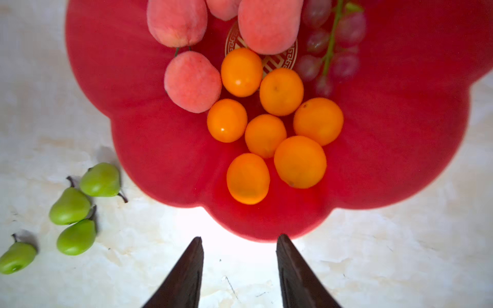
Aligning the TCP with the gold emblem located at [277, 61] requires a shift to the right.
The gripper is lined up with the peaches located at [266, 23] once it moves 2cm right and 10cm up.
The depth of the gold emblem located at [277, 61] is 14cm.
